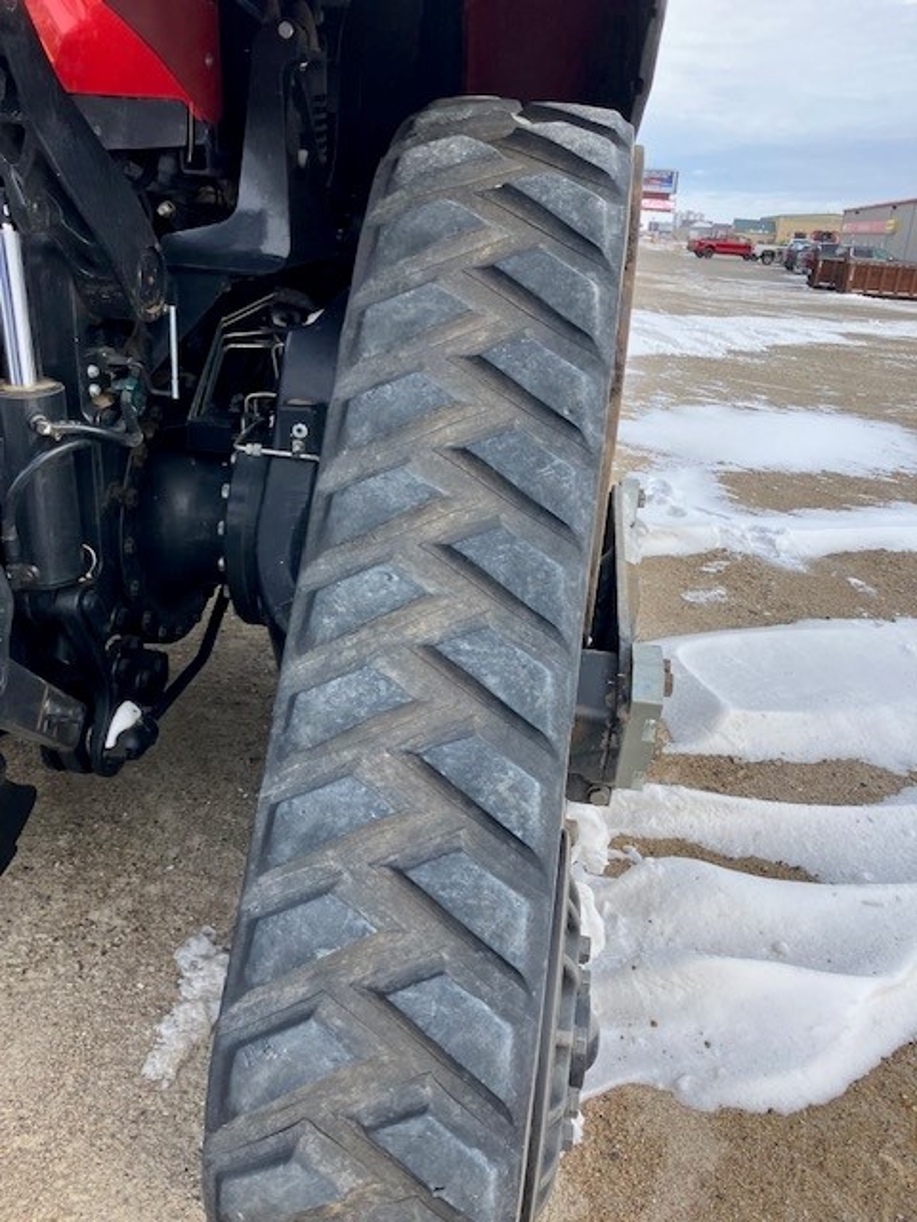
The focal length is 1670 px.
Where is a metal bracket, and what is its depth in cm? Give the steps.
Location: (616, 671)
Endpoints: (604, 800), (631, 476)
Size in pixels = √((631 - 604)² + (800 - 476)²) = 325 px
Physical size ≈ 49.4 cm
Distance from the camera = focal length · physical size / size in pixels = 1670 · 49.4 / 325 = 253.8 cm
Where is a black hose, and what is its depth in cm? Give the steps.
Location: (195, 659)
Endpoints: (157, 720), (228, 594)
Size in pixels = √((228 - 157)² + (720 - 594)²) = 145 px
Physical size ≈ 26.3 cm
Distance from the camera = focal length · physical size / size in pixels = 1670 · 26.3 / 145 = 302.9 cm
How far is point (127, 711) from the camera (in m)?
2.749
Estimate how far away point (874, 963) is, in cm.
308.8
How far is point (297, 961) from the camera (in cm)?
202.5
